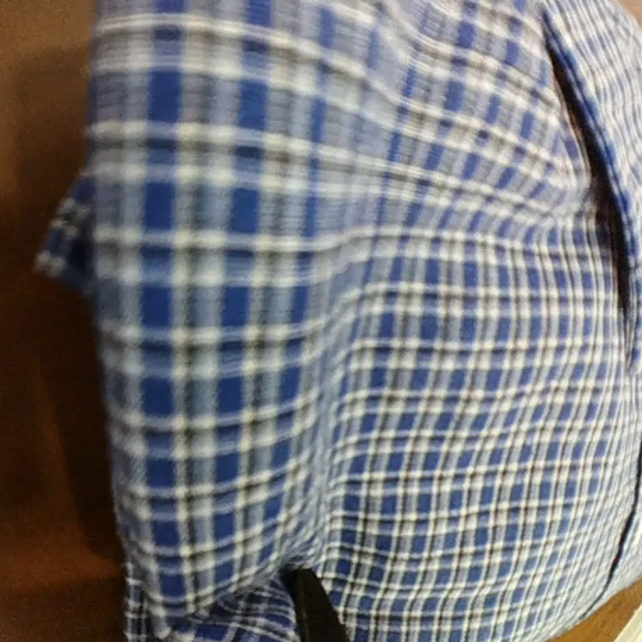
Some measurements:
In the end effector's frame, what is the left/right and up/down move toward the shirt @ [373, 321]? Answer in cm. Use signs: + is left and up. -1.9, 5.3
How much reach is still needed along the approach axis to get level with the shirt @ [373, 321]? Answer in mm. 26
